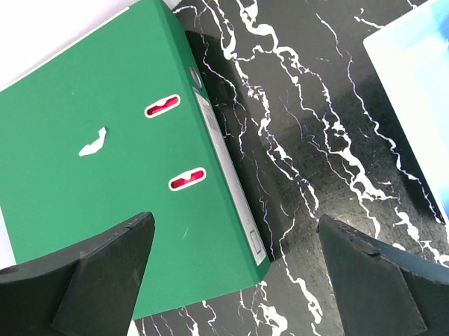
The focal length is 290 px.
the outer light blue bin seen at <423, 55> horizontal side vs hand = Right
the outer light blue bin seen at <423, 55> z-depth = 25.6 cm
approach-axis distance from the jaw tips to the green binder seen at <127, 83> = 19.5 cm
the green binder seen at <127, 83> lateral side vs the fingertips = Left
